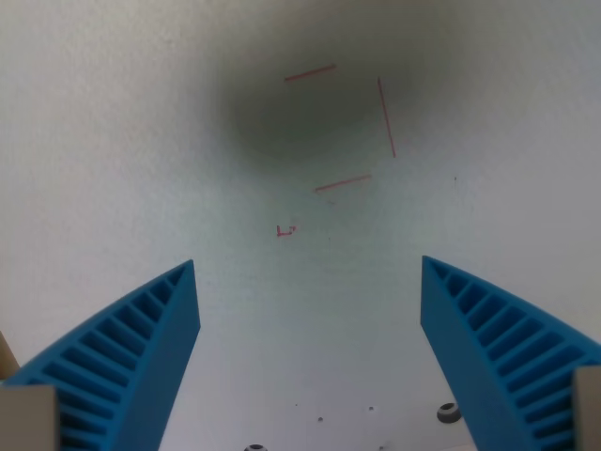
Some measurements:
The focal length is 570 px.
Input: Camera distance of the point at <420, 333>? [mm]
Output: 378 millimeters.
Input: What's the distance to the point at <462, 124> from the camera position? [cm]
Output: 31.9 centimeters.
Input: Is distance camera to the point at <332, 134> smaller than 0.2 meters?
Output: No.
